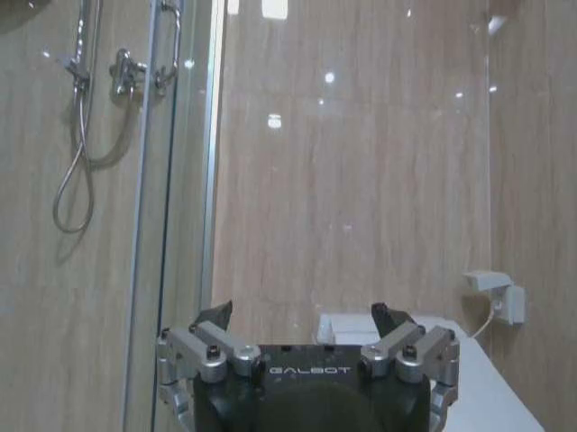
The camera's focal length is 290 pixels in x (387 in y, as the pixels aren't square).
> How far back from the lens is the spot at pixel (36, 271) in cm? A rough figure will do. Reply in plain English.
Approximately 85 cm.
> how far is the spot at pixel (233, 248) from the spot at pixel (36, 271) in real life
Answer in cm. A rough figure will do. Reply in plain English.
Just about 58 cm.
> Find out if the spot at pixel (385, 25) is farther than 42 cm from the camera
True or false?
True
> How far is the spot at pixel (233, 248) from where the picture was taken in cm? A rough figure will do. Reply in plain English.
Close to 90 cm.
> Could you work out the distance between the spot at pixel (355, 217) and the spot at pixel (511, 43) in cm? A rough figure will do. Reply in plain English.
~71 cm
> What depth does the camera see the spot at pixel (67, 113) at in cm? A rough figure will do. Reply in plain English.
93 cm from the camera.
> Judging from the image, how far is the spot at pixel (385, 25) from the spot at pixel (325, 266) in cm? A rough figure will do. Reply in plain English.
About 70 cm.
